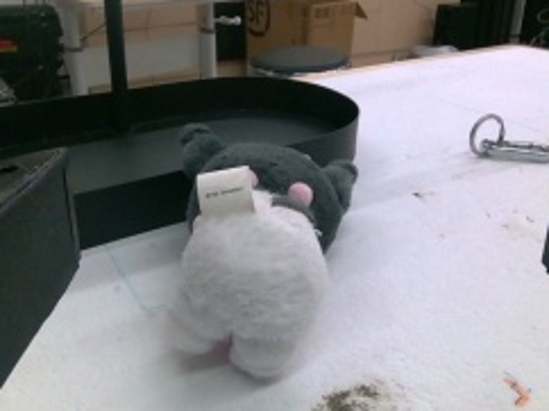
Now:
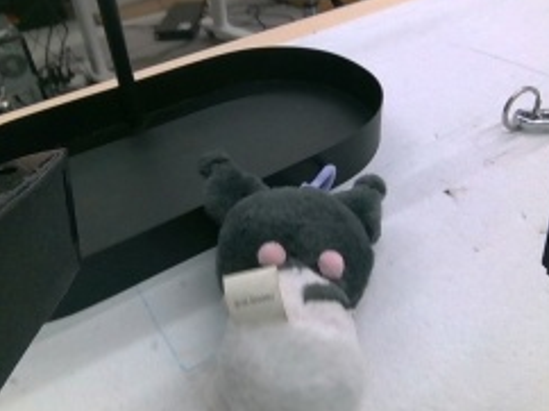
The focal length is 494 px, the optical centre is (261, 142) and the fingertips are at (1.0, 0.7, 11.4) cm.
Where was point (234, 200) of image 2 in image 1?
[212, 155]
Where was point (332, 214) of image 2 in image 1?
[305, 164]
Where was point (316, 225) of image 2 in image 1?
[289, 168]
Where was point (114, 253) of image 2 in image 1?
[89, 206]
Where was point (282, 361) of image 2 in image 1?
[247, 244]
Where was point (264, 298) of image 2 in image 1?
[234, 190]
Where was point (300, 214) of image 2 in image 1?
[274, 157]
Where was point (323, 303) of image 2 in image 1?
[290, 209]
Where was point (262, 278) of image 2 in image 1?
[233, 174]
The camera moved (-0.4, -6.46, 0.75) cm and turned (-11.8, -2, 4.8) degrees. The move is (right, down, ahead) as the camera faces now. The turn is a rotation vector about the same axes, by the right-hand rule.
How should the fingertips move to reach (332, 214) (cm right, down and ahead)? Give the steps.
In image 1: (305, 164)
Lens distortion: small
Without the rotation = (305, 164) rotated by (11.8, 2, -4.8) degrees = (321, 57)
Parallax in y = 57 − 214 = -157 px
Pixels from centre = 57 − 142 = -85 px
Depth = (focal length × move down − pixels from centre × move ahead) / parallax = (494 × (-6.46) − (-85) × 0.75) / (-157) = (-3191.24 − (-63.75)) / (-157) = -3127.49 / (-157) = 19.9 cm
Right of the camera = (x − centre x) × depth / focal length = (332 − 261) × 19.9 / 494 = 2.9 cm
Down from the camera = (y − centre y) × depth / focal length = (214 − 142) × 19.9 / 494 = 2.9 cm
From the fingertips = (right, down, depth) − fingertips = (2.9, 2.9, 19.9) − (1.0, 0.7, 11.4) = (1.9, 2.2, 8.5) cm
Would the fingertips close on that exact spot? no
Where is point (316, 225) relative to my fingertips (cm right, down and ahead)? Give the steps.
In image 1: (289, 168)
Lens distortion: small
Without the rotation = (289, 168) rotated by (11.8, 2, -4.8) degrees = (305, 62)
Parallax in y = 62 − 225 = -163 px
Pixels from centre = 62 − 142 = -80 px
Depth = (focal length × move down − pixels from centre × move ahead) / parallax = (494 × (-6.46) − (-80) × 0.75) / (-163) = (-3191.24 − (-60)) / (-163) = -3131.24 / (-163) = 19.2 cm
Right of the camera = (x − centre x) × depth / focal length = (316 − 261) × 19.2 / 494 = 2.1 cm
Down from the camera = (y − centre y) × depth / focal length = (225 − 142) × 19.2 / 494 = 3.2 cm
From the fingertips = (right, down, depth) − fingertips = (2.1, 3.2, 19.2) − (1.0, 0.7, 11.4) = (1.1, 2.5, 7.8) cm
Would the fingertips close on that exact spot? no
